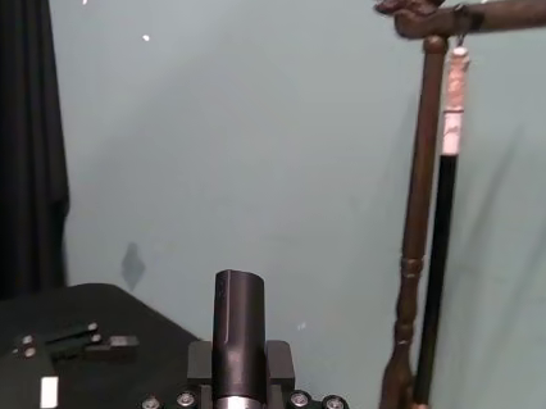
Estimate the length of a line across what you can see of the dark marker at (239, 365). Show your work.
Physical size: about 1.7 cm
Opposite edges: (211, 365), (265, 365)
Size in pixels = 265 - 211 = 54 px
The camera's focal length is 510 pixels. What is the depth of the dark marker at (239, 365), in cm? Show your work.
Depth = focal length * physical size / size in pixels = 510 * 1.7 / 54 = 16.1 cm
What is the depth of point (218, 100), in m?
0.572
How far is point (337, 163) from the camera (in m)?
0.463
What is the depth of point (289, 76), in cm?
49.2
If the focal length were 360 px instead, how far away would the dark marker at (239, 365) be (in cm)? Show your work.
Depth = focal length * physical size / size in pixels = 360 * 1.7 / 54 = 11.3 cm
